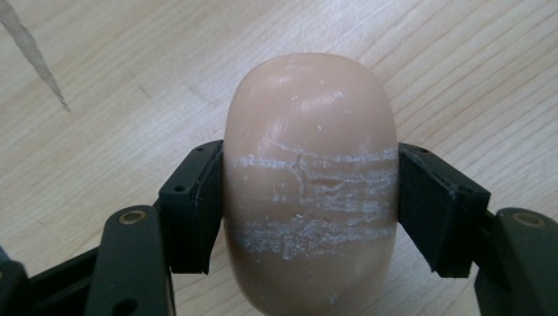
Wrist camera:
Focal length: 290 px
The spot at pixel (338,100) sits 75 mm from the camera.
The spot at pixel (315,169) sits 75 mm from the camera.
The spot at pixel (155,153) sits 129 mm from the camera.
The spot at pixel (228,75) sits 124 mm from the camera.
